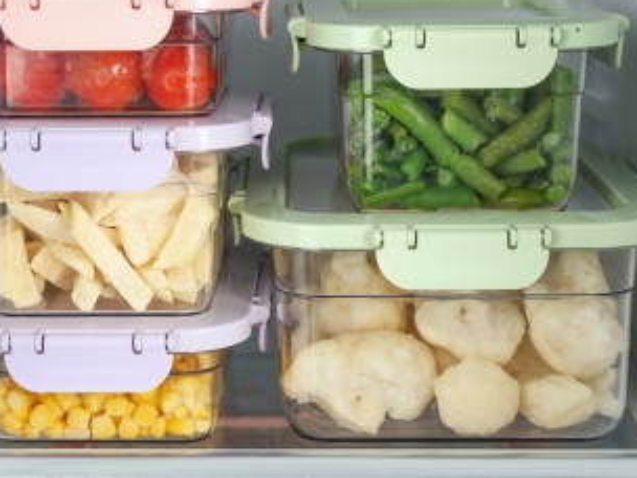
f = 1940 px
Operator: What distance is the pink container lid at (97, 7) from the camera at (centimetres)?
Robot: 83.1
Operator: what's the real distance the pink container lid at (97, 7) to the green container lid at (443, 235)
[centimetres]
Robot: 17.7
Operator: i need the depth for the cauliflower floret at (363, 378)
[centimetres]
Robot: 84.1
Operator: Depth to the green bean at (418, 122), please. [centimetres]
Robot: 84.7
